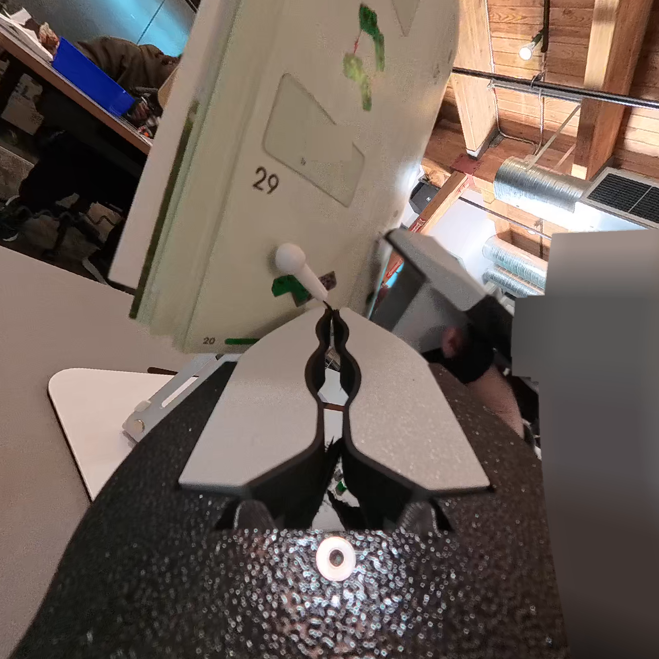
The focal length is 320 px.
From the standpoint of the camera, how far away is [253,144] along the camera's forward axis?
0.279ft

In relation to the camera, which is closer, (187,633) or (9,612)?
(187,633)

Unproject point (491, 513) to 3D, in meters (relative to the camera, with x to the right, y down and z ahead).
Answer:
(0.030, 0.034, 0.058)

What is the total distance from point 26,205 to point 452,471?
225.1 centimetres

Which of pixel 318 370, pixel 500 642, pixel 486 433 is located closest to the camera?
pixel 500 642

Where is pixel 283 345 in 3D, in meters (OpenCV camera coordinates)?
(-0.015, 0.005, 0.103)

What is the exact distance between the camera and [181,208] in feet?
0.249

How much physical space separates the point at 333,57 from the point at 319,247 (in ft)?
0.188

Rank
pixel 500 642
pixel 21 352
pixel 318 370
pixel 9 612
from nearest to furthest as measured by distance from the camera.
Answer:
pixel 500 642, pixel 318 370, pixel 9 612, pixel 21 352

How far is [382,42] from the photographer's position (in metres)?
0.118

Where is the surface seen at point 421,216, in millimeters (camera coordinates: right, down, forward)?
(1199, -1456, 4219)

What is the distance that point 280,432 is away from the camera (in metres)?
0.074

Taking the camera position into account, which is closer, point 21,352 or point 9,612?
point 9,612

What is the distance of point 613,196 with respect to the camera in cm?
247.0

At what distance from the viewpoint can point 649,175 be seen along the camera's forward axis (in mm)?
2978

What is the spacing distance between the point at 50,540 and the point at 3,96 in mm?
1756

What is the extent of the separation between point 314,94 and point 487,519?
0.116 meters

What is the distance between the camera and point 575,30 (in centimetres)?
246.1

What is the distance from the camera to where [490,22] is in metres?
2.876

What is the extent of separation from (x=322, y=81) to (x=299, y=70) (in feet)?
0.035

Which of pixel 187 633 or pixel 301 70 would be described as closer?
pixel 187 633

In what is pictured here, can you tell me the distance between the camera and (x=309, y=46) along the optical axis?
9.0 centimetres

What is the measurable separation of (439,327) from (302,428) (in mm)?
121
